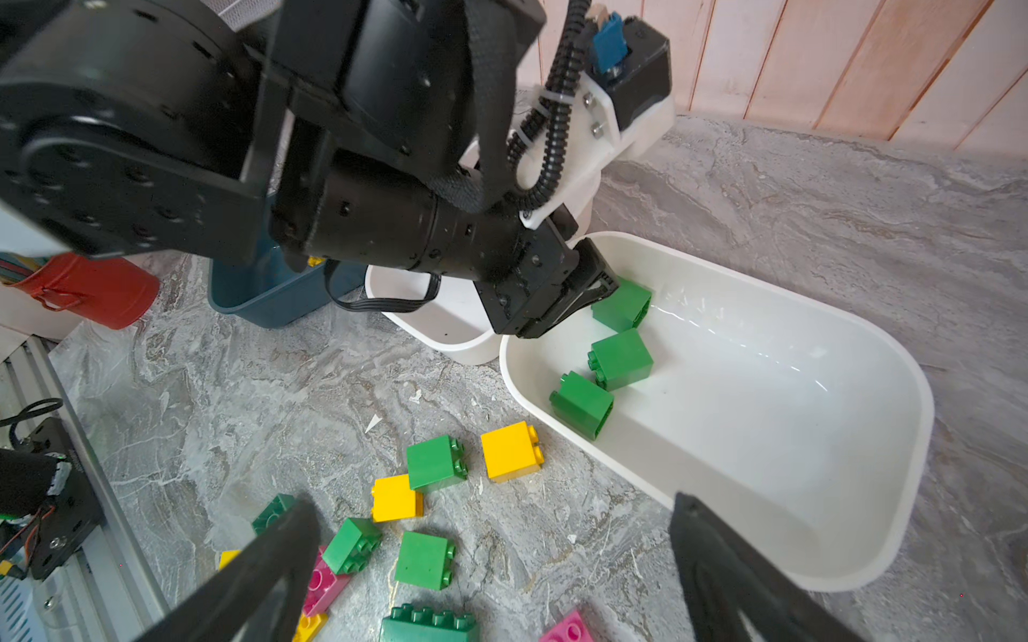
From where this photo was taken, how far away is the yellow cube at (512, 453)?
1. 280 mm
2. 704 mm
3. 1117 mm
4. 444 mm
1. 280 mm
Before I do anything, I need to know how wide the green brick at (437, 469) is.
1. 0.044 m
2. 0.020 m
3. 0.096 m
1. 0.044 m
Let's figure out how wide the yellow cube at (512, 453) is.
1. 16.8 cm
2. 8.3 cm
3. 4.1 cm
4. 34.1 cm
3. 4.1 cm
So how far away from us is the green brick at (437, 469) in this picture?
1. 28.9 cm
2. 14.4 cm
1. 28.9 cm
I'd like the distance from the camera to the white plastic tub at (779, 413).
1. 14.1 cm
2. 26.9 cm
2. 26.9 cm
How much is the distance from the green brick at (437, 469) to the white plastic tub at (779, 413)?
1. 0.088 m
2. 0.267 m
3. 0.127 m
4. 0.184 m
2. 0.267 m
